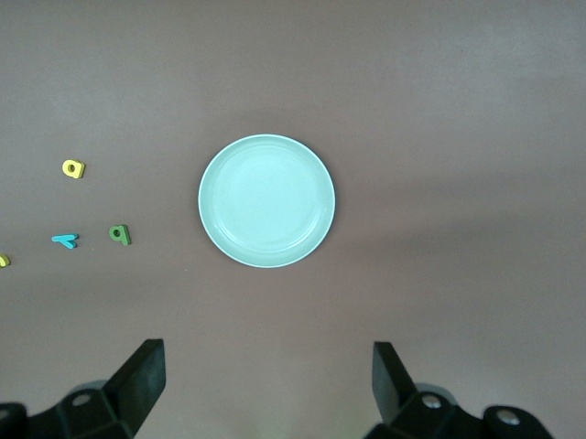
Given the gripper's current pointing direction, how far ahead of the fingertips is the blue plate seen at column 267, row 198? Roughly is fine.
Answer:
about 38 cm
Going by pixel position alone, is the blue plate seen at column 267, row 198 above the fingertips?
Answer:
yes
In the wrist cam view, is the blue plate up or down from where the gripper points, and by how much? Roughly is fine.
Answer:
up: 5 cm
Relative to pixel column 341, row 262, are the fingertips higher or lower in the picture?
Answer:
lower
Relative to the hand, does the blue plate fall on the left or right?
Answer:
left
